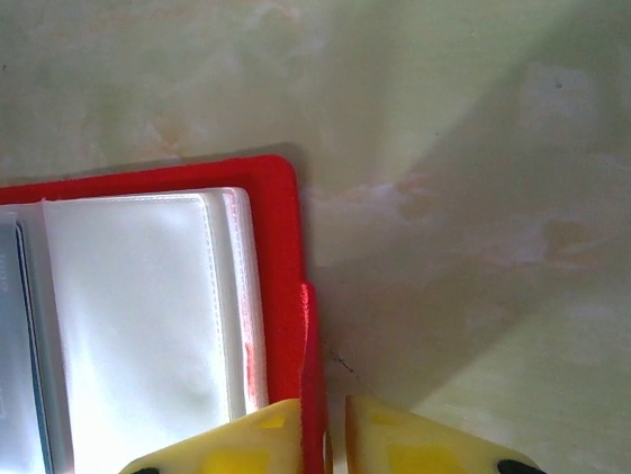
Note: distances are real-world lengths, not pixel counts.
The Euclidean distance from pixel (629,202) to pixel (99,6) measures 5.4 in.
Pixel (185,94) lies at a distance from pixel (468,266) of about 3.2 in.
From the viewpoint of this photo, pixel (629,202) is 3.0 in away.
